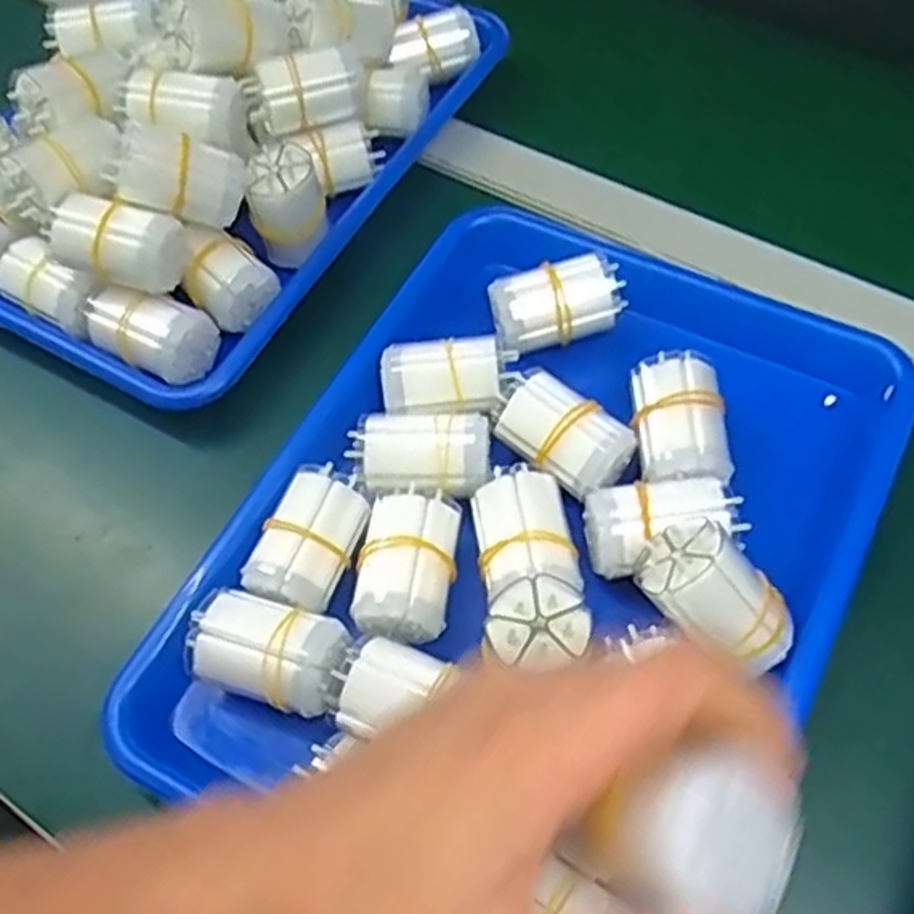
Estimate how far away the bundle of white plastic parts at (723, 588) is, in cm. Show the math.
Endpoints: (658, 533), (780, 663)
Actual size ≈ 7.0 cm
Apparent size = sqrt((780 - 658)^2 + (663 - 533)^2) = 178 px
Focal length ≈ 920 px
Depth = focal length * actual size / apparent size = 920 * 7.0 / 178 = 36.2 cm
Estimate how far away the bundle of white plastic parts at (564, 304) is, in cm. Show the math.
Endpoints: (491, 313), (624, 284)
Actual size ≈ 6.7 cm
Apparent size = sqrt((624 - 491)^2 + (313 - 284)^2) = 136 px
Depth = focal length * actual size / apparent size = 920 * 6.7 / 136 = 45.3 cm
